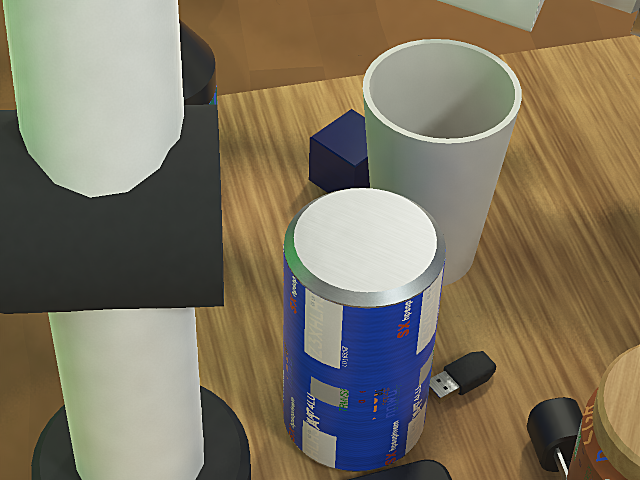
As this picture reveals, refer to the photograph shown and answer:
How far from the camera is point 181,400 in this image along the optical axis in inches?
21.68

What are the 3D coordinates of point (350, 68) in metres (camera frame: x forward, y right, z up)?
(0.839, 0.018, 0.101)

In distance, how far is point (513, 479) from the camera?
2.110 ft

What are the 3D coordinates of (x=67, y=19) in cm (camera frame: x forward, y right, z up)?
(42.6, -7.6, 6.6)

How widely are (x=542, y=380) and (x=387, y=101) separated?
0.154m

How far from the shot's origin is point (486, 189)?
0.675m

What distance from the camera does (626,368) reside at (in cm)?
52.8

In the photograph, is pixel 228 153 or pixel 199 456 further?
pixel 228 153

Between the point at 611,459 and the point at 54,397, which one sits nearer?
the point at 611,459

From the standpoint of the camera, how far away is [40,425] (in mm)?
659

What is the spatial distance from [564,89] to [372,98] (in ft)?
0.645

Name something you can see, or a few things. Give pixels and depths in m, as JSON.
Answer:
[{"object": "charger", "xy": [555, 432], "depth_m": 0.630}, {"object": "cup", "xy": [443, 108], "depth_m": 0.707}]

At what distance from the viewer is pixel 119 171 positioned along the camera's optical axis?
0.458m

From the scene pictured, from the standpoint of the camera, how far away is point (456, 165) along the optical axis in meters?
0.646

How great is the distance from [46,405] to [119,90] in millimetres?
265

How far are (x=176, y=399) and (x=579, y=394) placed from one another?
0.221m

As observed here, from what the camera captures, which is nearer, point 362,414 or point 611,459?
point 611,459

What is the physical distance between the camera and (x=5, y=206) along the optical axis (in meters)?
0.461
